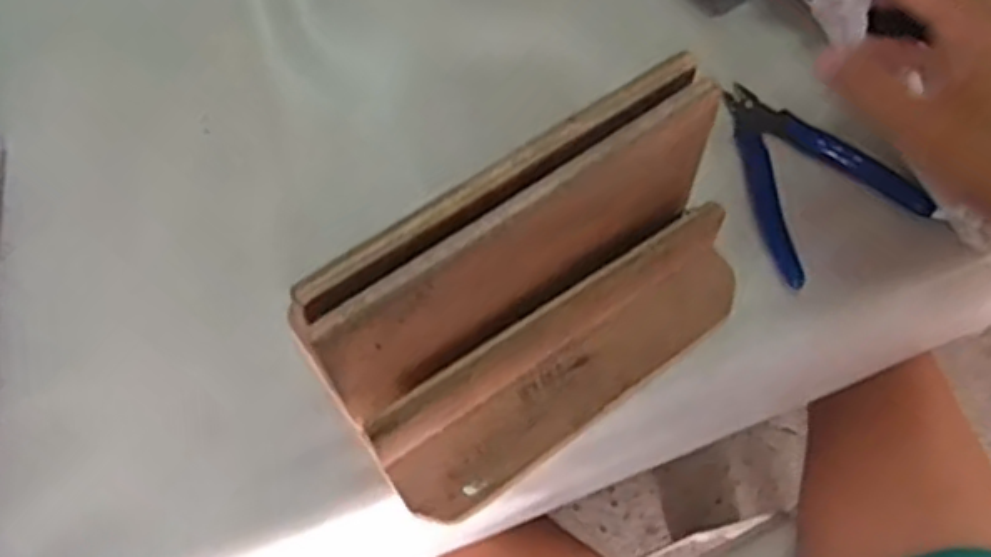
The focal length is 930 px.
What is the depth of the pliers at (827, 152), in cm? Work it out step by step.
Edge pixels: (723, 92), (936, 210)
Actual size across the view ≈ 13.3 cm
Size in pixels = √((936 - 723)² + (210 - 92)²) = 244 px
Distance from the camera = focal length × actual size / size in pixels = 930 × 13.3 / 244 = 50.7 cm
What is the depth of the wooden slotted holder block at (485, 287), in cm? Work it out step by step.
Edge pixels: (301, 346), (718, 85)
Actual size across the view ≈ 22.0 cm
Size in pixels = √((718 - 301)² + (346 - 85)²) = 492 px
Distance from the camera = focal length × actual size / size in pixels = 930 × 22.0 / 492 = 41.6 cm
